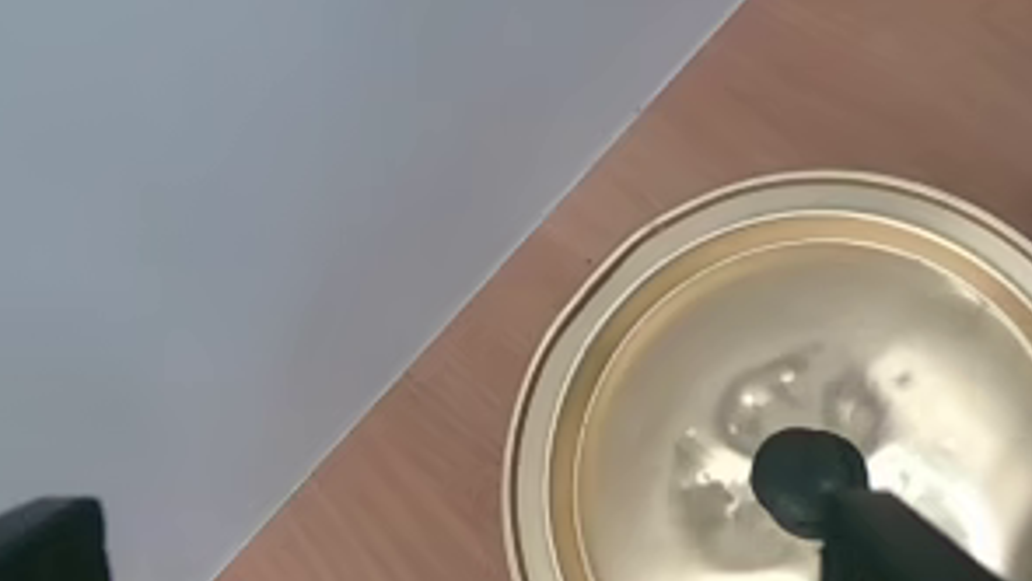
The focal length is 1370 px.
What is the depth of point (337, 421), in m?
0.51
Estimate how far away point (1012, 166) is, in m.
0.45
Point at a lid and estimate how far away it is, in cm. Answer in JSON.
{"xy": [869, 309], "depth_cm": 37.7}
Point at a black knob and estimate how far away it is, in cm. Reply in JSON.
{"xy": [788, 495], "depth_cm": 34.5}
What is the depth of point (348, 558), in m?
0.50
